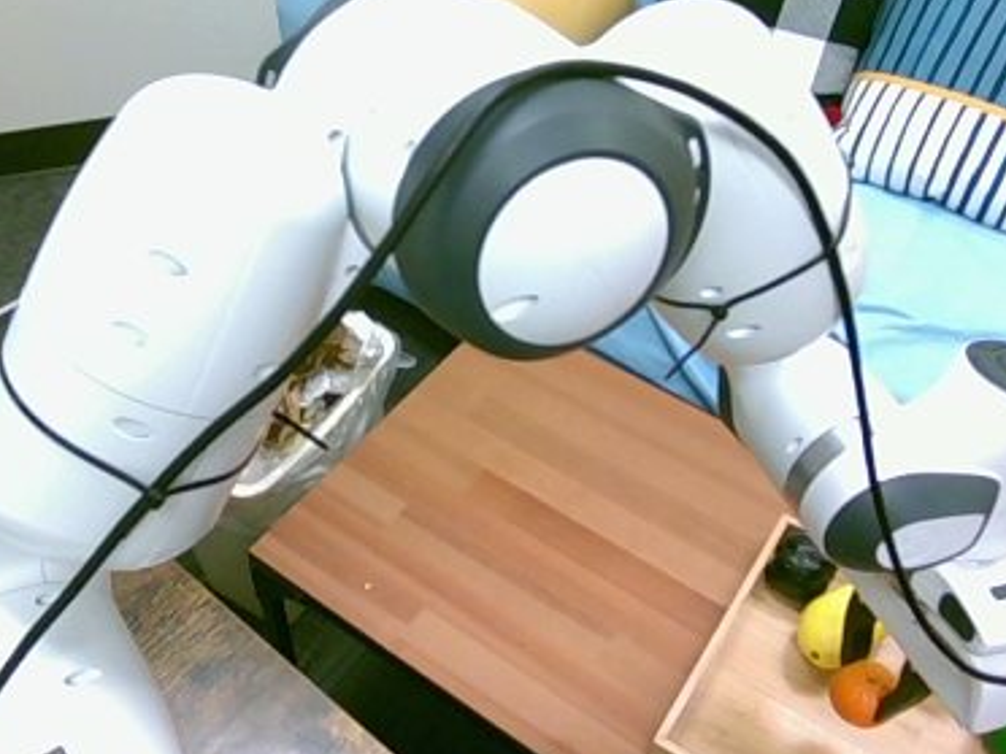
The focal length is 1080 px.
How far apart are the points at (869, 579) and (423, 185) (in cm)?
61.3
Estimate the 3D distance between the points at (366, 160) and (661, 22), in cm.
14.2
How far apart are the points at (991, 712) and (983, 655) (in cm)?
4.5
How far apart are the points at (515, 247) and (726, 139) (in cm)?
13.0
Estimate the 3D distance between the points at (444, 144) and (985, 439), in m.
0.44
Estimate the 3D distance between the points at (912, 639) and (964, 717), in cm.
6.3
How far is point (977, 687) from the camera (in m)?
0.70
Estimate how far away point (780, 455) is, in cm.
68.4
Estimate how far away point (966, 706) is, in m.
0.73
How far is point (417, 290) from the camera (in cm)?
37.9
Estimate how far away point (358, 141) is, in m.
0.40
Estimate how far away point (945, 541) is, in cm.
64.5
